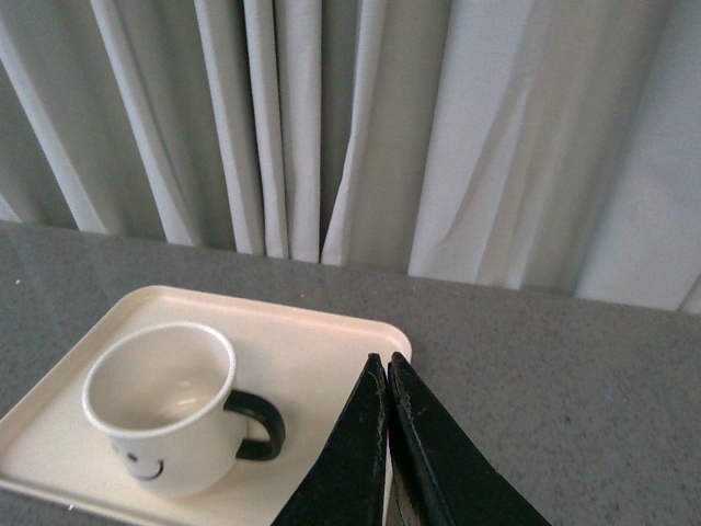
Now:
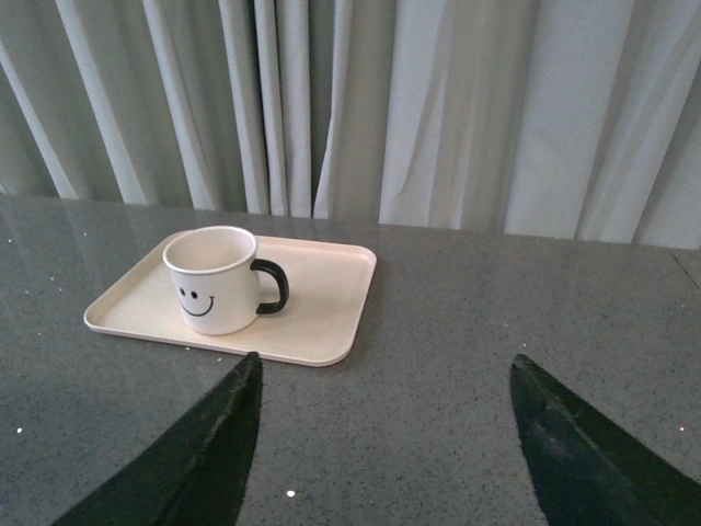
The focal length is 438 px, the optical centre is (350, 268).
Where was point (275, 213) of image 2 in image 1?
[271, 254]
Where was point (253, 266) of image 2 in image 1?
[229, 406]
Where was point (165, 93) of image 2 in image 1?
[122, 94]
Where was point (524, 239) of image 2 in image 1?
[607, 308]
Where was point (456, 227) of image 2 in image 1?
[514, 286]
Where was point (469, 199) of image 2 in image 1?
[536, 254]
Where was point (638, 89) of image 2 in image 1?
out of view
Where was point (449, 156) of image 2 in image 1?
[517, 199]
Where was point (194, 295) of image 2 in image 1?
[133, 458]
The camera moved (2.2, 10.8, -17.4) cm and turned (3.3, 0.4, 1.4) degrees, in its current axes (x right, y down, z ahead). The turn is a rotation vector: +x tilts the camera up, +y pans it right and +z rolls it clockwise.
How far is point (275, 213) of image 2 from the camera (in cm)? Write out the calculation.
Match in image 1: (271, 254)
Lens distortion: small
Corrected for the turn = (271, 254) rotated by (-3.3, -0.4, -1.4) degrees = (268, 281)
Shift in y = 281 - 213 = 68 px
Pixels from centre = 281 - 268 = 13 px
Depth = (focal length * move down - pixels from centre * move ahead) / shift = (438 * 10.8 - 13 * (-17.4)) / 68 = (4730.4 - (-226.2)) / 68 = 4956.6 / 68 = 72.9 cm
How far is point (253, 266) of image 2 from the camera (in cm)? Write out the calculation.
Match in image 1: (229, 406)
Lens distortion: small
Corrected for the turn = (229, 406) rotated by (-3.3, -0.4, -1.4) degrees = (227, 438)
Shift in y = 438 - 266 = 172 px
Pixels from centre = 438 - 268 = 170 px
Depth = (focal length * move down - pixels from centre * move ahead) / shift = (438 * 10.8 - 170 * (-17.4)) / 172 = (4730.4 - (-2958)) / 172 = 7688.4 / 172 = 44.7 cm
